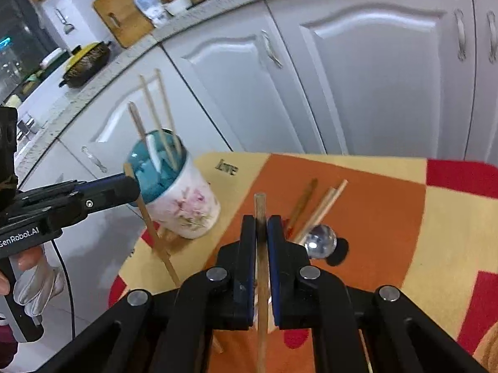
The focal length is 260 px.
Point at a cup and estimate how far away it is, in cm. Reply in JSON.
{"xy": [180, 200], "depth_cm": 33.0}
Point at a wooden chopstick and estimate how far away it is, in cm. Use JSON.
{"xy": [260, 198], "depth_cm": 13.7}
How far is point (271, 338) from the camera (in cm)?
23.2
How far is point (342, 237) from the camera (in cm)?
28.6
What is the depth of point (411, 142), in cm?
60.1
